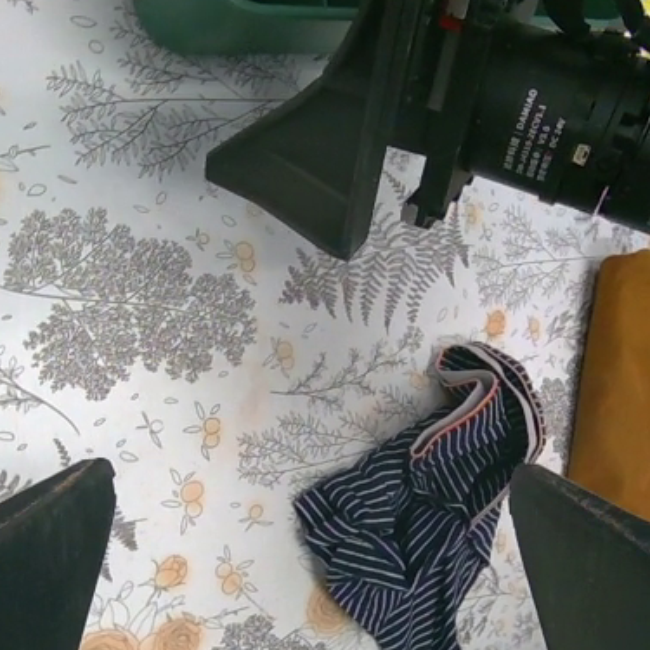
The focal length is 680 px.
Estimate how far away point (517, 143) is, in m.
0.244
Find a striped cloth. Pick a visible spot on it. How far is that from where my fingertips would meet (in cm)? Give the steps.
Where the fingertips would meet: pixel (311, 478), depth ≈ 14.9 cm
Striped cloth: pixel (397, 527), depth ≈ 42.2 cm
Forward = object depth - fingertip depth = 42.2 - 14.9 = 27.3 cm
Right of the fingertips ≈ 5.1 cm
Down from the fingertips ≈ 6.3 cm
Total distance = sqrt(forward^2 + right^2 + down^2) = sqrt(27.3^2 + 5.1^2 + 6.3^2) = 28.5 cm
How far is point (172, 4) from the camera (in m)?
0.291
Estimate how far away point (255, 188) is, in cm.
27.6
